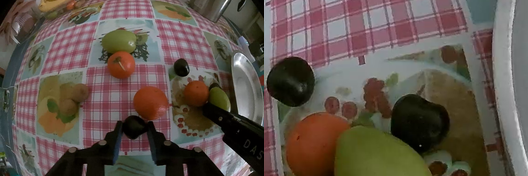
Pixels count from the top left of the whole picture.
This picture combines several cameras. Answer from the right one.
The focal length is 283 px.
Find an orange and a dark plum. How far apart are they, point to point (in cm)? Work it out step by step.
Orange: pixel (313, 147), depth ~ 12.3 cm
Dark plum: pixel (420, 123), depth ~ 12.5 cm
Offset in the image plane ~ 4.9 cm
Depth offset = 12.5 - 12.3 = 0.2 cm
Distance = sqrt(offset in the image plane**2 + depth offset**2) = sqrt(4.9**2 + 0.2**2) = 4.9 cm
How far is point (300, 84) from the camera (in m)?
0.144
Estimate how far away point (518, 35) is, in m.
0.113
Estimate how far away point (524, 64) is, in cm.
11.8
